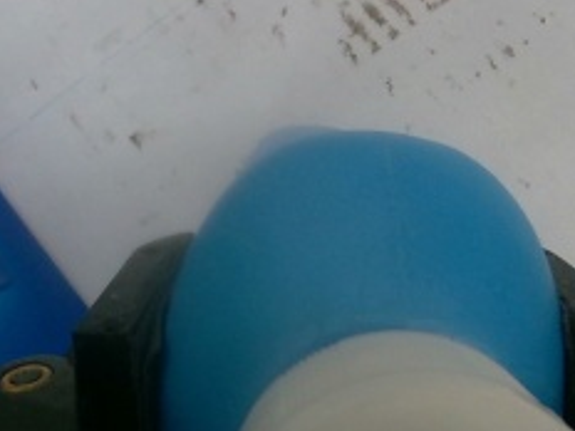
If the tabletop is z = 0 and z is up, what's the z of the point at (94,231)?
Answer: 0 millimetres.
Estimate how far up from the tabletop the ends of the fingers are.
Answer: 172 millimetres.
